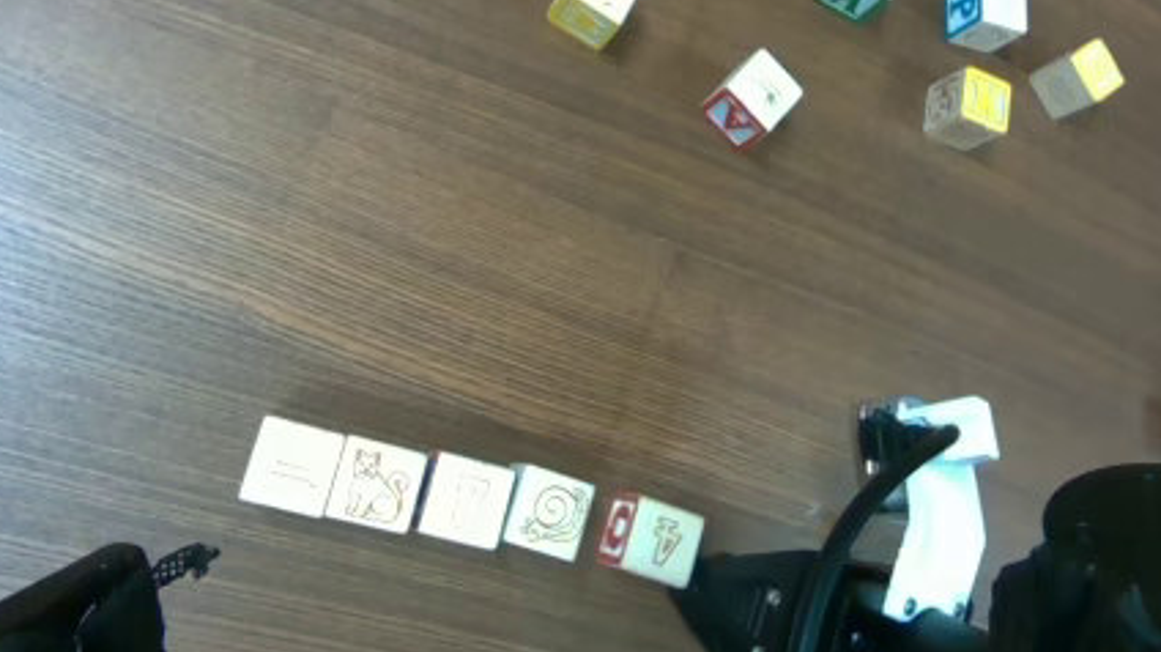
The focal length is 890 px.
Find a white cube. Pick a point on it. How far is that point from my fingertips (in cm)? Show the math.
Where the fingertips would meet: at (588, 590), depth ≈ 9.5 cm
White cube: at (554, 497), depth ≈ 34.1 cm
Forward = object depth − fingertip depth = 34.1 − 9.5 = 24.6 cm
Right of the fingertips ≈ -1.6 cm
Down from the fingertips ≈ 5.1 cm
Total distance = √(forward² + right² + down²) = √(24.6² + (-1.6)² + 5.1²) = 25.2 cm
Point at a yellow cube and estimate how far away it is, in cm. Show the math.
Pixel: (967, 97)
Edges: (929, 92), (1007, 125)
Size in the image = √((1007 − 929)² + (125 − 92)²) = 85 px
Actual size ≈ 4.3 cm
Distance = focal length × actual size ÷ size in the image = 890 × 4.3 ÷ 85 = 45.0 cm
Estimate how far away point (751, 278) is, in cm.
42.3
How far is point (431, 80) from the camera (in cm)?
38.8
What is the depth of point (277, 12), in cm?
37.0
